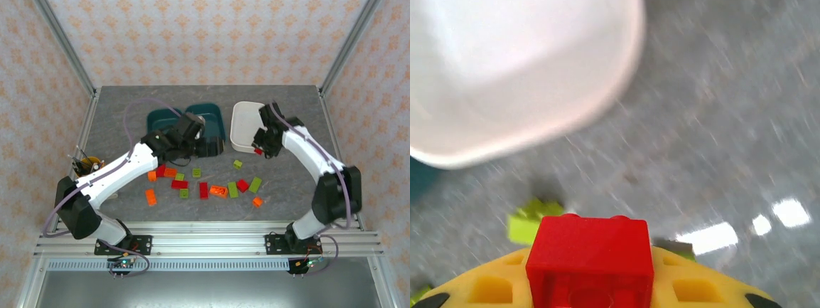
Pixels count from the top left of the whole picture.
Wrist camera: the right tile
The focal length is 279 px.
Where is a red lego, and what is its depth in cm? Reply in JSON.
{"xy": [589, 264], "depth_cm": 6.4}
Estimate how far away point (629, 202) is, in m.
0.20
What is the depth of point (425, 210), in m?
0.26
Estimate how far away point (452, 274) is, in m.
0.26
